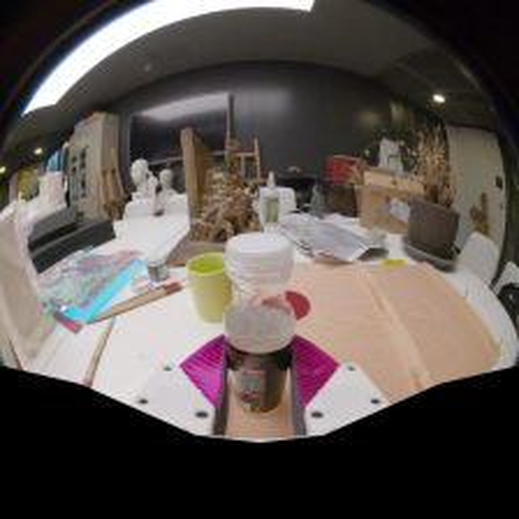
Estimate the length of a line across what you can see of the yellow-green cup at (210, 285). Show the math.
Actual size: about 11.9 cm
Endpoints: (203, 256), (219, 321)
Size in pixels = sqrt((219 - 203)^2 + (321 - 256)^2) = 67 px
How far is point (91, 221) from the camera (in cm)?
76.6
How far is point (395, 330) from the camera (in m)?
0.27
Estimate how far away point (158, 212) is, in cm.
207.1
